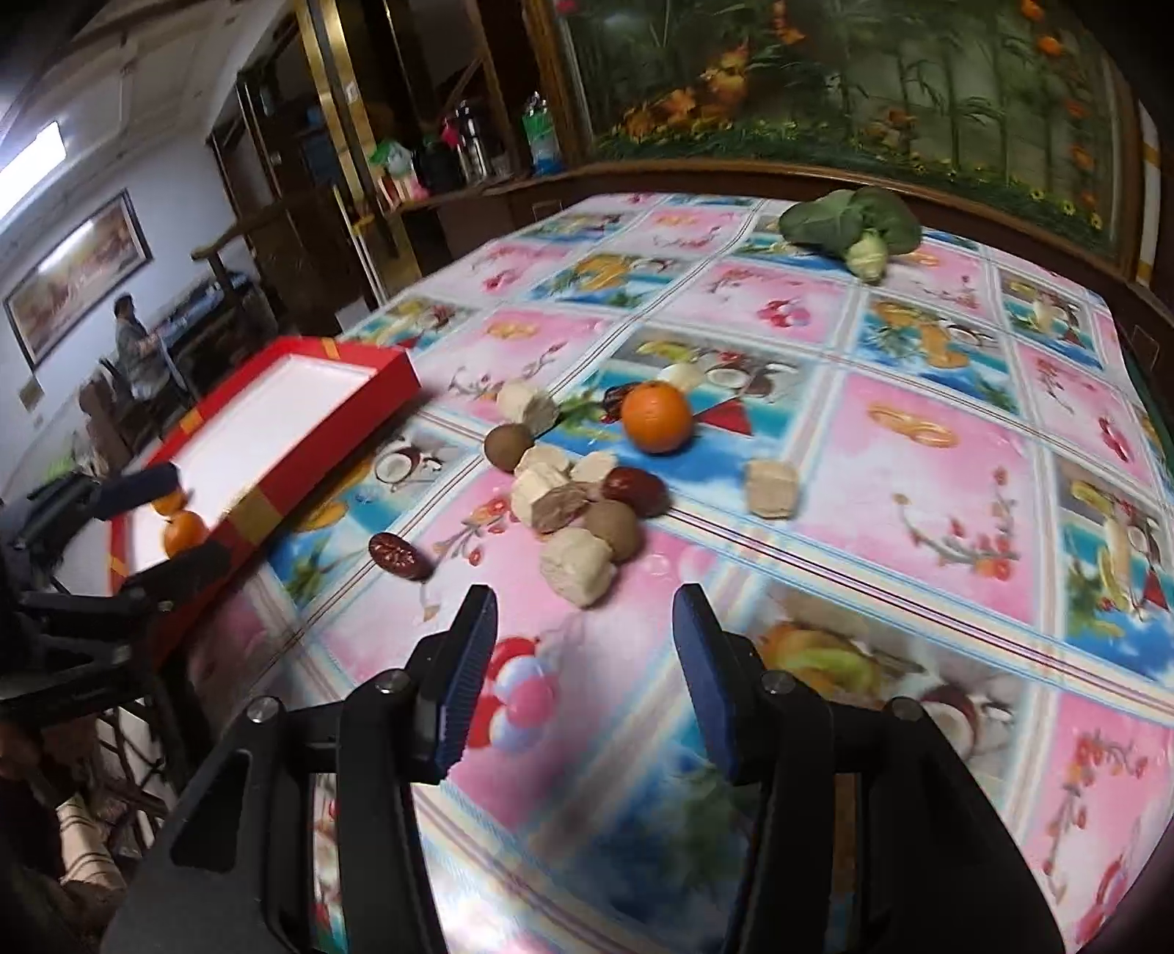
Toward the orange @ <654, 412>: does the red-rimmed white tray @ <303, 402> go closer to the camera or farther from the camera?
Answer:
closer
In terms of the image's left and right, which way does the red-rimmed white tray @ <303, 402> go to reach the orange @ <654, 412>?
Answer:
right
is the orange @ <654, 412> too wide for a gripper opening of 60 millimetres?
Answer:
no
